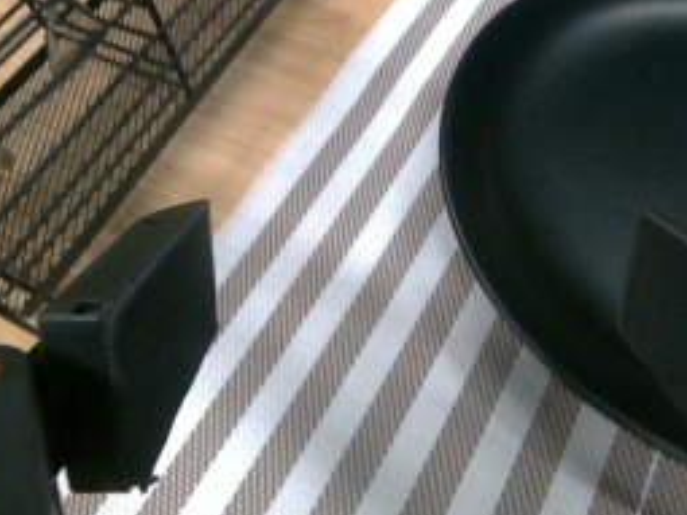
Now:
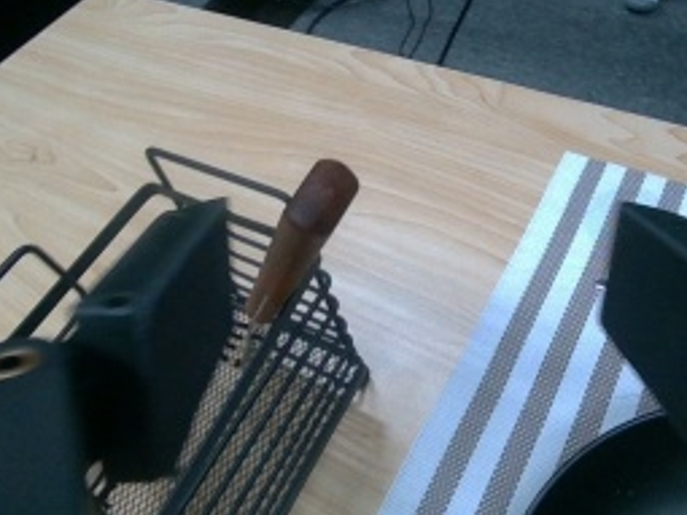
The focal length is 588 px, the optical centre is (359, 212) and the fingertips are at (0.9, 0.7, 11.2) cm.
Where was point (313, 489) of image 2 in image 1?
[274, 62]
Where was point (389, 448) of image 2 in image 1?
[352, 30]
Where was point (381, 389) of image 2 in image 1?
out of view
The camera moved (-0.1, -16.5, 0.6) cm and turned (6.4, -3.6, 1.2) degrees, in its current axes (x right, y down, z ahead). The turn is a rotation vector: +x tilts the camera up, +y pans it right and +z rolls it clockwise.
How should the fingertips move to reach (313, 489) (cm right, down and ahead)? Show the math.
Same point in image 1: (274, 62)
Lens distortion: small
With the camera's turn undone = (274, 62) rotated by (-6.4, 3.6, -1.2) degrees = (311, 132)
Shift in y = 132 - 489 = -357 px
Pixels from centre = 132 - 212 = -80 px
Depth = (focal length * move down - pixels from centre * move ahead) / shift = (588 * (-16.5) - (-80) * 0.6) / (-357) = (-9702 - (-48)) / (-357) = -9654 / (-357) = 27.0 cm
Right of the camera = (x - centre x) * depth / focal length = (313 - 359) * 27.0 / 588 = -2.1 cm
Down from the camera = (y - centre y) * depth / focal length = (489 - 212) * 27.0 / 588 = 12.7 cm
Offset = (right, down, depth) - fingertips = (-2.1, 12.7, 27.0) - (0.9, 0.7, 11.2) = (-3.0, 12.0, 15.8) cm
Between the fingers? no
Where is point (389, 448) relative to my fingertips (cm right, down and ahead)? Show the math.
Same point in image 1: (352, 30)
Lens distortion: small
With the camera's turn undone = (352, 30) rotated by (-6.4, 3.6, -1.2) degrees = (386, 100)
Shift in y = 100 - 448 = -348 px
Pixels from centre = 100 - 212 = -112 px
Depth = (focal length * move down - pixels from centre * move ahead) / shift = (588 * (-16.5) - (-112) * 0.6) / (-348) = (-9702 - (-67.2)) / (-348) = -9634.8 / (-348) = 27.7 cm
Right of the camera = (x - centre x) * depth / focal length = (389 - 359) * 27.7 / 588 = 1.4 cm
Down from the camera = (y - centre y) * depth / focal length = (448 - 212) * 27.7 / 588 = 11.1 cm
Offset = (right, down, depth) - fingertips = (1.4, 11.1, 27.7) - (0.9, 0.7, 11.2) = (0.5, 10.4, 16.5) cm
Between the fingers? no
